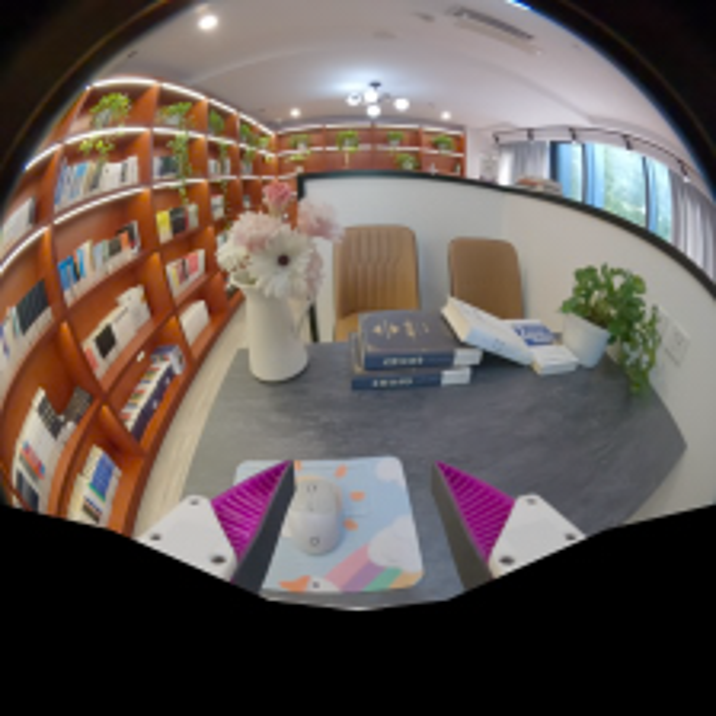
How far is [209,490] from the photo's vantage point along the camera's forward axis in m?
0.346

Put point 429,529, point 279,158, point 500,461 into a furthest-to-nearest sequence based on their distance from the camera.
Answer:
1. point 279,158
2. point 500,461
3. point 429,529

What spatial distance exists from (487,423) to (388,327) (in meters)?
0.278

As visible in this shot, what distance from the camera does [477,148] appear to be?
338.0 cm

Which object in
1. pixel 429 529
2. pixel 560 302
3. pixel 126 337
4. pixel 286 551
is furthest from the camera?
pixel 126 337

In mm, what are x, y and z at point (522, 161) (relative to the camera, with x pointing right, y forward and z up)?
(2478, 2831, 2960)

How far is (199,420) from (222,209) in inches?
79.63

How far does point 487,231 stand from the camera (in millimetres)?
1376

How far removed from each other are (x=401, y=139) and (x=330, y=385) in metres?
4.740

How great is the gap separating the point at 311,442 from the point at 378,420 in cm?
12.0

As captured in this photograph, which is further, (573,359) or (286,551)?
(573,359)

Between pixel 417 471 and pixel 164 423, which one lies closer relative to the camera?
pixel 417 471

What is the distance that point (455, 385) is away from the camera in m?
0.532

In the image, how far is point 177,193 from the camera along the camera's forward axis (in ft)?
4.902

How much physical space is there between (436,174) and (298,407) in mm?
1369

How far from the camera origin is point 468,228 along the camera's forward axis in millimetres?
1368

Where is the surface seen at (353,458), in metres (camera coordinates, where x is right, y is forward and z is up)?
(-0.008, 0.403, -0.153)

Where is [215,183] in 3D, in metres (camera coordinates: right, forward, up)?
(-1.373, 2.029, 1.666)

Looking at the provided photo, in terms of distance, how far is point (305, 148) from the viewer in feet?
11.568

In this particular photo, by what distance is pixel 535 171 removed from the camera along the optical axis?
8.680 feet

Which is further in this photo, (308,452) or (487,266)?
(487,266)

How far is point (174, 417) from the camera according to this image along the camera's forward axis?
143.8cm

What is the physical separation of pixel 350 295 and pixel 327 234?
36.95 inches
